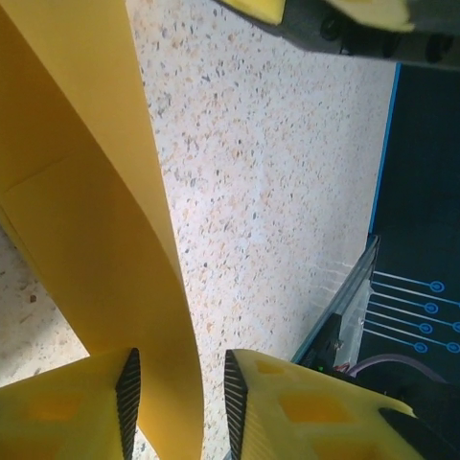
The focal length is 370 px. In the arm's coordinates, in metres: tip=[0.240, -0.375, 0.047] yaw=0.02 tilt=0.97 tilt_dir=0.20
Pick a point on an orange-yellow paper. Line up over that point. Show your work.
Orange-yellow paper: pixel (37, 104)
Where the gripper would land: (182, 366)
Offset right in the picture ≈ -0.022 m
Offset up in the picture ≈ 0.061 m
Picture right, in the arm's axes = (cos(yaw), sin(yaw)) = (cos(0.02), sin(0.02)) = (1.000, 0.020)
Picture up, in the arm's axes = (-sin(yaw), cos(yaw)) = (-0.020, 1.000)
Move = offset right × picture right + offset up × picture up = -0.022 × (1.000, 0.020) + 0.061 × (-0.020, 1.000) = (-0.023, 0.061) m
Goal = tip + move = (0.240, -0.375) + (-0.023, 0.061) = (0.217, -0.314) m
Length of the move = √((-0.023)² + 0.061²) = 0.065 m
Lined up to begin with (within 0.02 m)? 0.065 ≥ 0.02, so no
